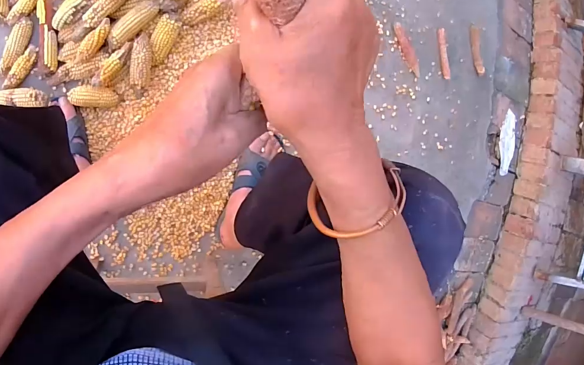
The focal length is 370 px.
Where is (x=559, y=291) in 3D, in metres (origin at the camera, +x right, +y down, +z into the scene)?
(1.032, 0.376, 1.061)

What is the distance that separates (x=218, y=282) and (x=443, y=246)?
0.448 meters

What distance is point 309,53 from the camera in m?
0.185

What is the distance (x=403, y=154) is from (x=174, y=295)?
66.0 centimetres

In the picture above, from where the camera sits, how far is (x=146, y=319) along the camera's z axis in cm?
35.7

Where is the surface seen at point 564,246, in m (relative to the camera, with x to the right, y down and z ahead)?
(0.996, 0.197, 1.029)

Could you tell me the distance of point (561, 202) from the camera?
97.1 centimetres

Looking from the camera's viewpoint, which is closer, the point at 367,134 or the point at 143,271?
the point at 367,134

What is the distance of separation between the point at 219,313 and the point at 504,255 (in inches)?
39.40

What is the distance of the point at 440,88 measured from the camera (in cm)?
86.7

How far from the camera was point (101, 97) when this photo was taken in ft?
1.912

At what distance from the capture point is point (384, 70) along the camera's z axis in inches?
31.72

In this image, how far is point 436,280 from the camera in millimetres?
318

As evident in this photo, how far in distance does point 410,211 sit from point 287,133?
0.161 m

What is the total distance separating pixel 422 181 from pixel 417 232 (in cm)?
4.9

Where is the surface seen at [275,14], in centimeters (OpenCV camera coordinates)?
(-0.7, -9.0, 18.2)

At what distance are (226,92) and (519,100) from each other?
1139mm

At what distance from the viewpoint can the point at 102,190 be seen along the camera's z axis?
18.6 centimetres

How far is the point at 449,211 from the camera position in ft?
1.029
